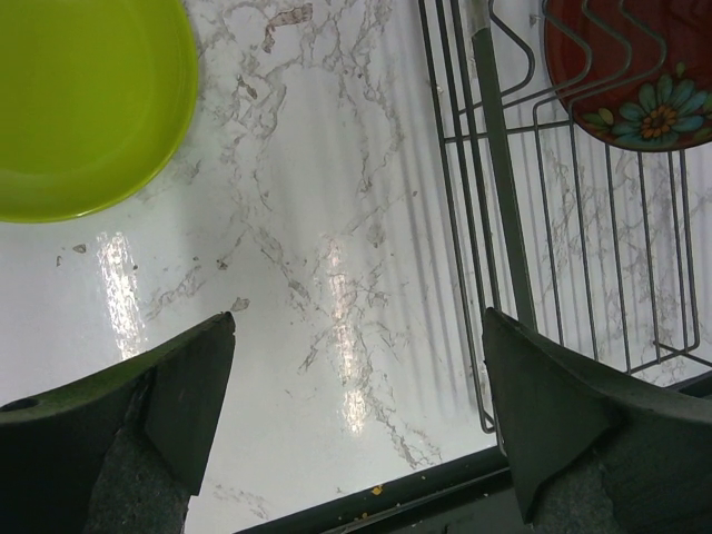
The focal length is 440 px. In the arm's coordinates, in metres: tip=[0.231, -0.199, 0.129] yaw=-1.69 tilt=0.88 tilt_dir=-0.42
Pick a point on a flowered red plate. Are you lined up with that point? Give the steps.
Flowered red plate: at (651, 106)
Where the gripper would land if it went straight down: (293, 291)
Error right in the image ~ 0.185 m
Error up in the image ~ 0.104 m
Image right, in the arm's axes = (cos(yaw), sin(yaw)) = (cos(-1.69), sin(-1.69)) = (-0.119, -0.993)
Image up, in the arm's axes = (-sin(yaw), cos(yaw)) = (0.993, -0.119)
Move = error right * image right + error up * image up = 0.185 * (-0.119, -0.993) + 0.104 * (0.993, -0.119) = (0.081, -0.196) m
New position = tip + move = (0.231, -0.199) + (0.081, -0.196) = (0.312, -0.395) m
Distance to move = sqrt(0.081**2 + (-0.196)**2) = 0.212 m
Lined up (within 0.02 m)? 0.212 >= 0.02, so no
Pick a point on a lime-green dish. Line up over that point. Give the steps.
Lime-green dish: at (100, 75)
Where the gripper would land if it went straight down: (293, 291)
Error right in the image ~ -0.097 m
Error up in the image ~ 0.113 m
Image right, in the arm's axes = (cos(yaw), sin(yaw)) = (cos(-1.69), sin(-1.69)) = (-0.119, -0.993)
Image up, in the arm's axes = (-sin(yaw), cos(yaw)) = (0.993, -0.119)
Move = error right * image right + error up * image up = -0.097 * (-0.119, -0.993) + 0.113 * (0.993, -0.119) = (0.124, 0.083) m
New position = tip + move = (0.231, -0.199) + (0.124, 0.083) = (0.355, -0.116) m
Distance to move = sqrt(0.124**2 + 0.083**2) = 0.149 m
Lined up already (within 0.02 m)? 0.149 >= 0.02, so no
